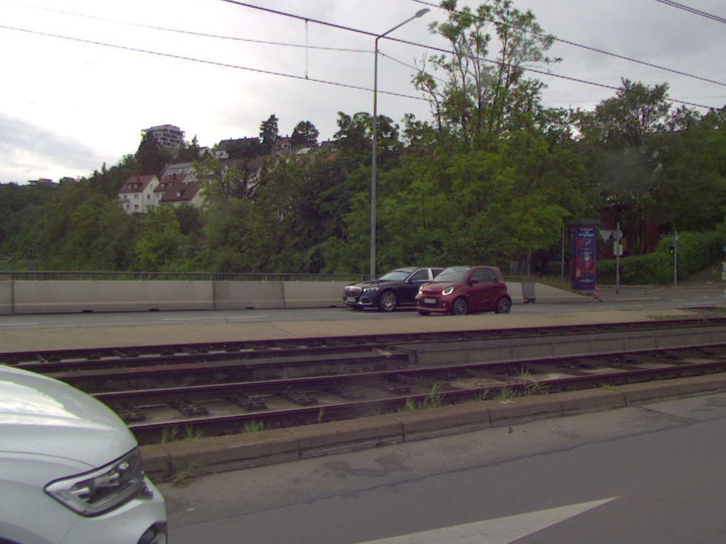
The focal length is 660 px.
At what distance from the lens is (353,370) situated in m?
8.49

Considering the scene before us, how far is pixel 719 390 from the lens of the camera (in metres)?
8.07

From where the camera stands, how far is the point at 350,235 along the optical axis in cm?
3821

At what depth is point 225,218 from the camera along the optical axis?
61881 millimetres

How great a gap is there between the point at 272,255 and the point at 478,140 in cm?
1684

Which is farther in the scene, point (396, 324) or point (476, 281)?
point (476, 281)

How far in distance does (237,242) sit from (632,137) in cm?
3918

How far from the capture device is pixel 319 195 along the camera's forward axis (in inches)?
1770

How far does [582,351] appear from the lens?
1108cm

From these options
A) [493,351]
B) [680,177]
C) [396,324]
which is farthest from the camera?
[680,177]

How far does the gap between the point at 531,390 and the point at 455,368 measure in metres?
1.72

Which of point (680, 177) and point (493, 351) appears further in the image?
point (680, 177)

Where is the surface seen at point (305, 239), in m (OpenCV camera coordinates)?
(-3.97, -2.16, 44.89)

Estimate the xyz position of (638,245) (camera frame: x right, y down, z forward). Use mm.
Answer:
(26733, -2464, 66091)

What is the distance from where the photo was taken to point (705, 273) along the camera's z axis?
56476 millimetres

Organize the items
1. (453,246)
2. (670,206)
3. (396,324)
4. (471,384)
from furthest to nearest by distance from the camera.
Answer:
1. (670,206)
2. (453,246)
3. (396,324)
4. (471,384)

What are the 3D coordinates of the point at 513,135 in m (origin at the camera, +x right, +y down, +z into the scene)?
(8.79, -7.68, 39.01)

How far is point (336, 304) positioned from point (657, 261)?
39.4 m

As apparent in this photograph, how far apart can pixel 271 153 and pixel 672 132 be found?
124 feet

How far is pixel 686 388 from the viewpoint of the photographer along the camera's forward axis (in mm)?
8004

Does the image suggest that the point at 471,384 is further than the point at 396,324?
No

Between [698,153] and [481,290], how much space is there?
63438 millimetres

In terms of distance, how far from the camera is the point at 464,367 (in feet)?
31.2
